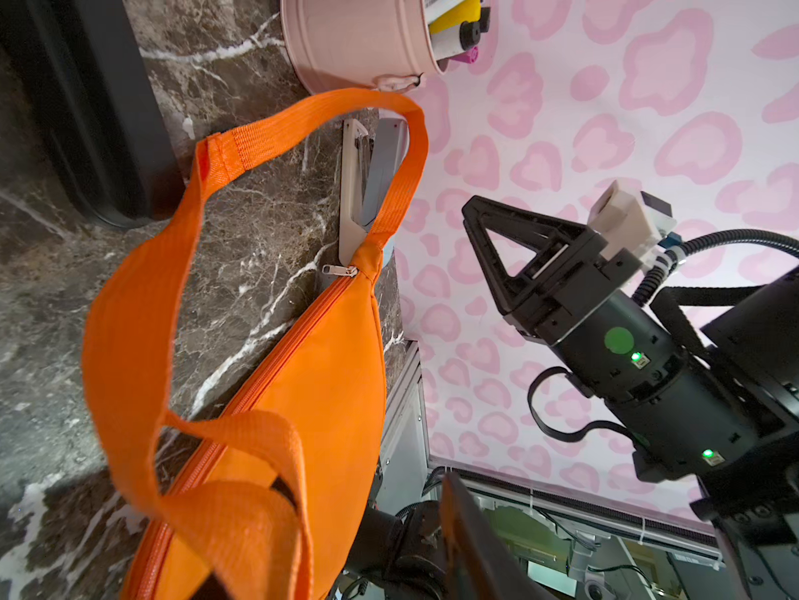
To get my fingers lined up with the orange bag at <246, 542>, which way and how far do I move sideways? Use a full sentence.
Centering the tool tip on the orange bag at <246, 542> calls for a sideways translation of 0.024 m left.
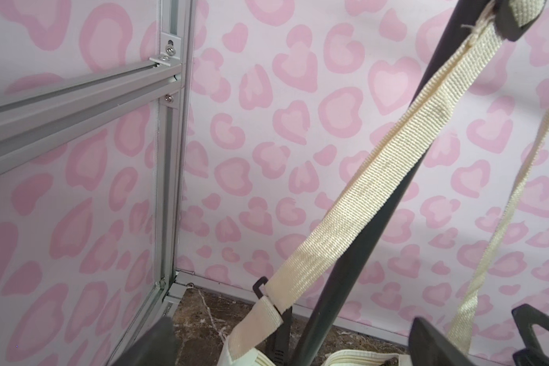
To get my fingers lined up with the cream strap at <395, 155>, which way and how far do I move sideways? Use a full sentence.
Centering the tool tip on the cream strap at <395, 155> calls for a sideways translation of 0.059 m right.
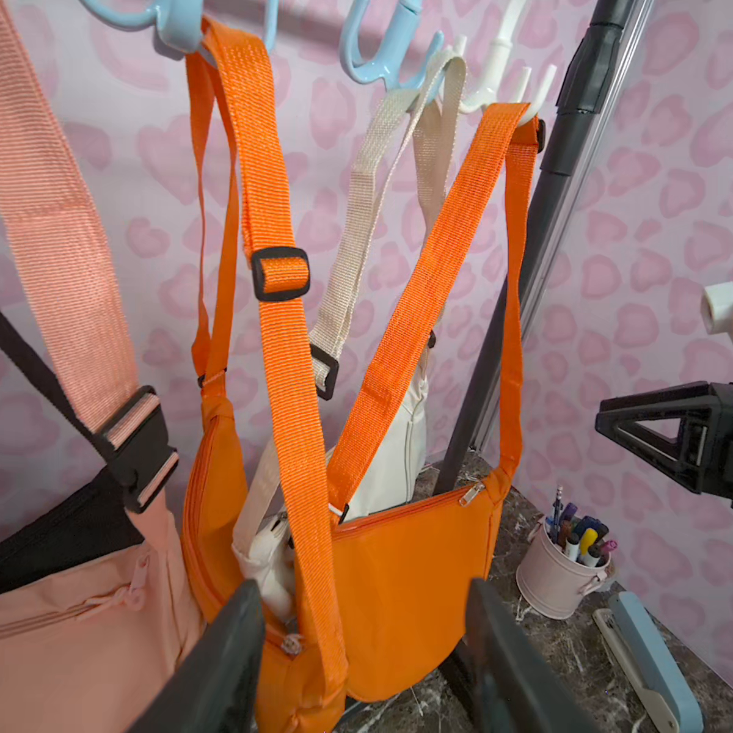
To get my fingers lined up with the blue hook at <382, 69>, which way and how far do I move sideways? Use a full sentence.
Centering the tool tip on the blue hook at <382, 69> calls for a sideways translation of 0.012 m right.
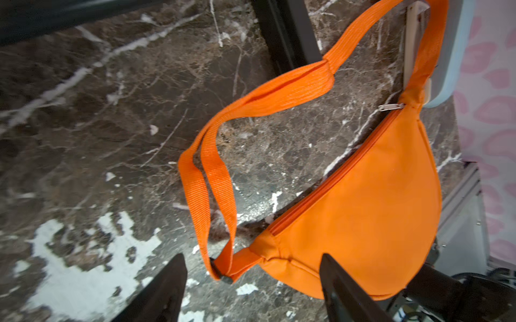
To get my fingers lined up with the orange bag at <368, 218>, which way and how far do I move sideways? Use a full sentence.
Centering the tool tip on the orange bag at <368, 218> calls for a sideways translation of 0.156 m right.
